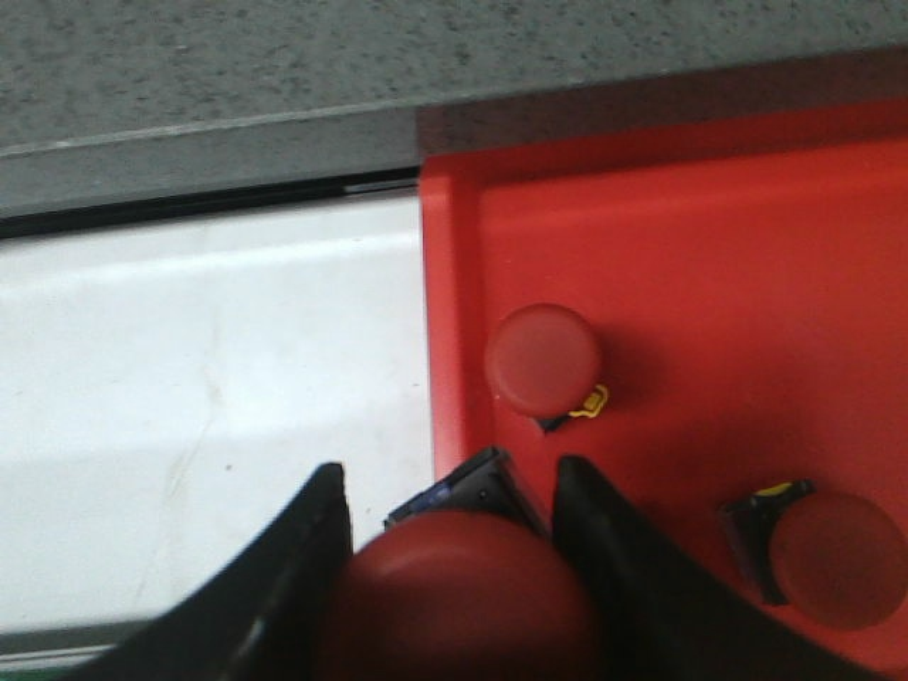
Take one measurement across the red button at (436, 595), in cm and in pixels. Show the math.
Real size ≈ 3.2 cm
Endpoints: (335, 595), (586, 595)
Size in the image = 586 - 335 = 251 px
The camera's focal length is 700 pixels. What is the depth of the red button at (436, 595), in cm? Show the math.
Depth = focal length * real size / size in the image = 700 * 3.2 / 251 = 8.9 cm
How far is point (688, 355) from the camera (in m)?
0.294
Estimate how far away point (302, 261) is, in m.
0.328
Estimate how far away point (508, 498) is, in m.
0.146
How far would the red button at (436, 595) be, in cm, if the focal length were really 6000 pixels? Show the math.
Depth = focal length * real size / size in the image = 6000 * 3.2 / 251 = 76.5 cm
